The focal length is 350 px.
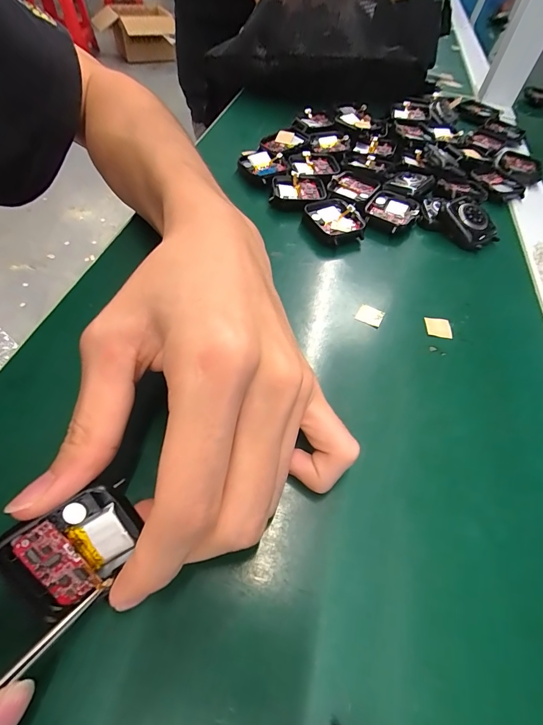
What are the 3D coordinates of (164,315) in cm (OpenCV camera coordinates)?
(-3.8, -1.7, 12.2)

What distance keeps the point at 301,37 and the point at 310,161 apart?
0.182 metres

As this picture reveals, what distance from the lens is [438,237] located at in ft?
0.905

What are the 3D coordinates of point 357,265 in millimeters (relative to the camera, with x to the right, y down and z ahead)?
(61, -69, 248)

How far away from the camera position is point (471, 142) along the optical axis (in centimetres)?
35.9

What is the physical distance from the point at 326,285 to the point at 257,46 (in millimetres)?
343

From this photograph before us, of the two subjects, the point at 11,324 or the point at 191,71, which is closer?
the point at 191,71

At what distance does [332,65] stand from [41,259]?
1.330 metres

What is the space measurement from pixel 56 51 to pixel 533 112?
0.603 meters

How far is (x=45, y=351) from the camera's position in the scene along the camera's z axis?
0.634 ft

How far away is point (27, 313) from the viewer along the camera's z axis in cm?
117.4

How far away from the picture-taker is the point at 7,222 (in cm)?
141.1

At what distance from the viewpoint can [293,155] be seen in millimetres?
318

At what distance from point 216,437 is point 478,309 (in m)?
0.205

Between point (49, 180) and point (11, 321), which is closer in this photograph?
point (49, 180)

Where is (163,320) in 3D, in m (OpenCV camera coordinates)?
(-0.038, -0.015, 0.122)

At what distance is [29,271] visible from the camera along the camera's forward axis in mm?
1265

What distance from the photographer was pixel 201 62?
87.1 cm

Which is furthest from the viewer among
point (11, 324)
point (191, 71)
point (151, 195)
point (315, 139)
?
point (11, 324)

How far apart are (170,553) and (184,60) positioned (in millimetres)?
1187

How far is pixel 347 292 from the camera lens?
22.9 centimetres

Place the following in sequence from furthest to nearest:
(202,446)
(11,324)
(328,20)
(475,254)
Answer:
(11,324)
(328,20)
(475,254)
(202,446)

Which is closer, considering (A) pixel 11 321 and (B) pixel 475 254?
(B) pixel 475 254
